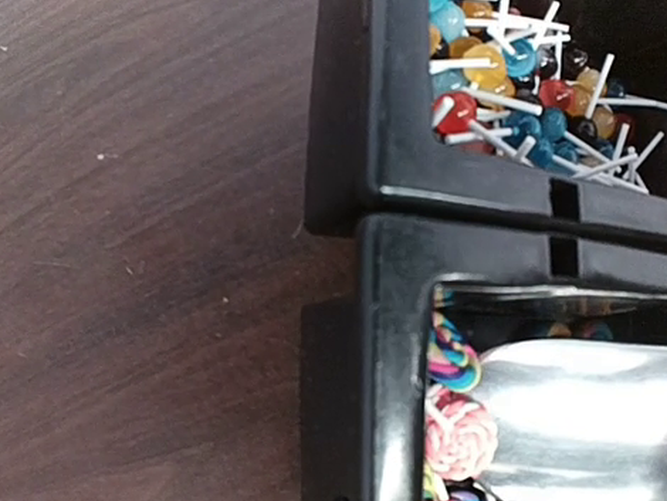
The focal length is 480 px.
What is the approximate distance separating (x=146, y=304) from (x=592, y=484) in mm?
177

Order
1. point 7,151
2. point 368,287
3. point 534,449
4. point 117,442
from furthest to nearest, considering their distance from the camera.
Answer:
1. point 7,151
2. point 117,442
3. point 534,449
4. point 368,287

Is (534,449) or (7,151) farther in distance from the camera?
(7,151)

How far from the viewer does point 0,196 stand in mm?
199

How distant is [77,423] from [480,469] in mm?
165

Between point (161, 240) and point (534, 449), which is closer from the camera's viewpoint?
point (534, 449)

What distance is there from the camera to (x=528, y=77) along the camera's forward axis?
0.516 ft

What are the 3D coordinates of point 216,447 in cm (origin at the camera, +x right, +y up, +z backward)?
(-4.9, -7.9, -17.8)

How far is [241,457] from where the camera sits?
17.7cm

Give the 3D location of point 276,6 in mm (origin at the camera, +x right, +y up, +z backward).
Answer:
(-30, 121, -216)

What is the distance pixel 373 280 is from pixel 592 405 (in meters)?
0.094

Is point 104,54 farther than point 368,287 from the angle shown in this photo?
Yes

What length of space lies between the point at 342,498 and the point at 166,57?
210 millimetres

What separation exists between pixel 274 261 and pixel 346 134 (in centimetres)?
12.2

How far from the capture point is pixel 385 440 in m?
0.063

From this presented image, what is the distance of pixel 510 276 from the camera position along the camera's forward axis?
0.069m

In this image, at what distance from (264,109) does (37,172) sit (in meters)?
0.115

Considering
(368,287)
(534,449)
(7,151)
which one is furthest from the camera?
(7,151)

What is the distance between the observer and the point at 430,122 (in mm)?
68

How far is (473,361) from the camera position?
0.127 meters

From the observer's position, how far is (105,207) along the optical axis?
0.646 feet

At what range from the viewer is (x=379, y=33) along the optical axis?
0.227ft

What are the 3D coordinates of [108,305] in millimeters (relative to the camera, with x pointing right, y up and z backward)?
(-97, -23, -189)
